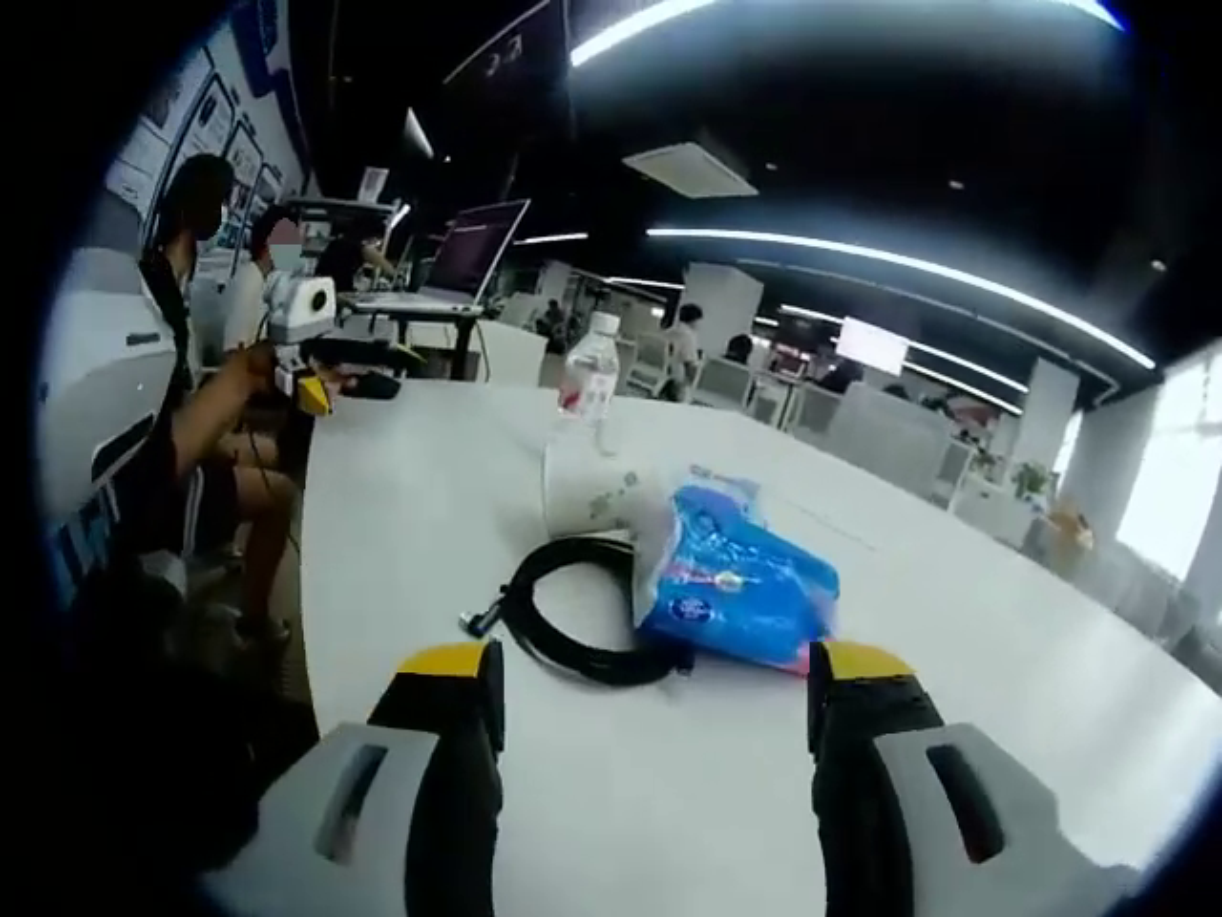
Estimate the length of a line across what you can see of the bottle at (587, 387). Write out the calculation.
Physical size ≈ 13.0 cm
Edge pixels: (580, 428), (602, 314)
Size in pixels = √((602 - 580)² + (428 - 314)²) = 116 px
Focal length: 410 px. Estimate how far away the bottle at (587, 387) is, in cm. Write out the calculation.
Distance from the camera = focal length · physical size / size in pixels = 410 · 13.0 / 116 = 45.9 cm
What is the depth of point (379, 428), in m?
0.409
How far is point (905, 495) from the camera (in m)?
0.870
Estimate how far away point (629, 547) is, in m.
0.305
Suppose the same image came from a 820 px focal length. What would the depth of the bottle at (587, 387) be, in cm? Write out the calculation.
Distance from the camera = focal length · physical size / size in pixels = 820 · 13.0 / 116 = 91.9 cm
